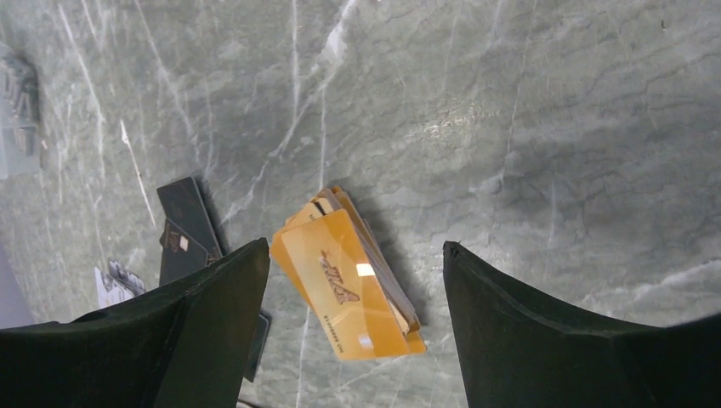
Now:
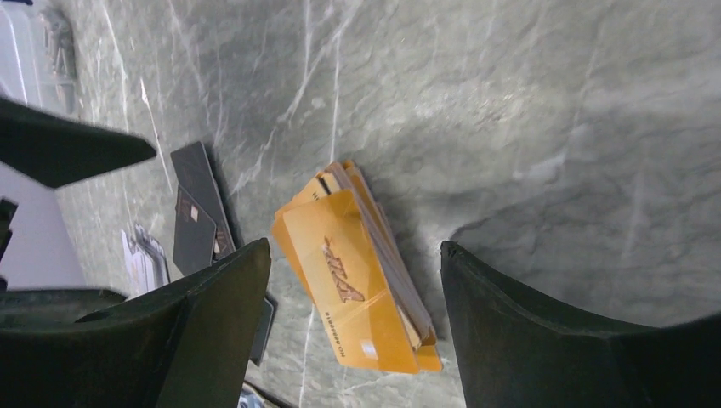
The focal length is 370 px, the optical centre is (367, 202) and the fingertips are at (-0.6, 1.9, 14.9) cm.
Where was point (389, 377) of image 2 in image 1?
[381, 366]
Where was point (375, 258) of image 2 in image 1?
[367, 264]
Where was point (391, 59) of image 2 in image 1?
[369, 105]
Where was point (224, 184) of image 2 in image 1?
[214, 214]
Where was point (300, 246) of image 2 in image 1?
[298, 260]
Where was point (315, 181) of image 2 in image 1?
[310, 205]
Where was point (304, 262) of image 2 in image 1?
[302, 273]
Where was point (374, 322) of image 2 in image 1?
[369, 317]
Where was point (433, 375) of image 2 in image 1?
[418, 357]
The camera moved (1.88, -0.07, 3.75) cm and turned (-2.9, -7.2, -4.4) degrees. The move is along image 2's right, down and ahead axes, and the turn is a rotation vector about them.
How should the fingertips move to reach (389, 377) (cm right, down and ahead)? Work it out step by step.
Match in image 1: (381, 366)
Lens distortion: small
Corrected for the turn = (381, 366) rotated by (2.9, 7.2, 4.4) degrees = (415, 348)
Disparity in y = 348 - 377 = -29 px
Pixels from centre = 348 - 202 = 146 px
Depth = (focal length * move down - pixels from centre * move ahead) / disparity = (370 * (-0.07) - 146 * 3.75) / (-29) = (-25.9 - 547.5) / (-29) = -573.4 / (-29) = 19.8 cm
Right of the camera = (x - centre x) * depth / focal length = (389 - 367) * 19.8 / 370 = 1.2 cm
Down from the camera = (y - centre y) * depth / focal length = (377 - 202) * 19.8 / 370 = 9.4 cm
From the fingertips = (right, down, depth) - fingertips = (1.2, 9.4, 19.8) - (-0.6, 1.9, 14.9) = (1.8, 7.5, 4.9) cm
If I closed now, would that point be between the fingertips? no
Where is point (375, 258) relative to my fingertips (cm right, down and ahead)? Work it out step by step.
Match in image 1: (367, 264)
Lens distortion: small
Corrected for the turn = (367, 264) rotated by (2.9, 7.2, 4.4) degrees = (409, 247)
Disparity in x = 409 - 375 = 34 px
Pixels from centre = 409 - 367 = 42 px
Depth = (focal length * move right - pixels from centre * move ahead) / disparity = (370 * 1.88 - 42 * 3.75) / 34 = (695.6 - 157.5) / 34 = 538.1 / 34 = 15.8 cm
Right of the camera = (x - centre x) * depth / focal length = (375 - 367) * 15.8 / 370 = 0.3 cm
Down from the camera = (y - centre y) * depth / focal length = (258 - 202) * 15.8 / 370 = 2.4 cm
From the fingertips = (right, down, depth) - fingertips = (0.3, 2.4, 15.8) - (-0.6, 1.9, 14.9) = (0.9, 0.5, 0.9) cm
If I closed now, would that point be between the fingertips? maybe
